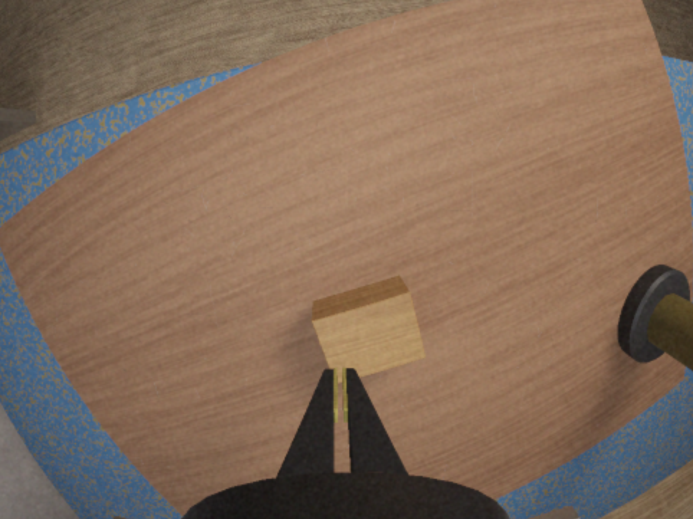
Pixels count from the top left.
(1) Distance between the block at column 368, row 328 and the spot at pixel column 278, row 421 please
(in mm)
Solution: 116 mm
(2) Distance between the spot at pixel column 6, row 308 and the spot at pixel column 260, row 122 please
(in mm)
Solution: 273 mm
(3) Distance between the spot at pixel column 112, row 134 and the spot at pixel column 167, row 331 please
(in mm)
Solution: 136 mm
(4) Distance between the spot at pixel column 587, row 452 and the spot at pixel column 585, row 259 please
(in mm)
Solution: 234 mm
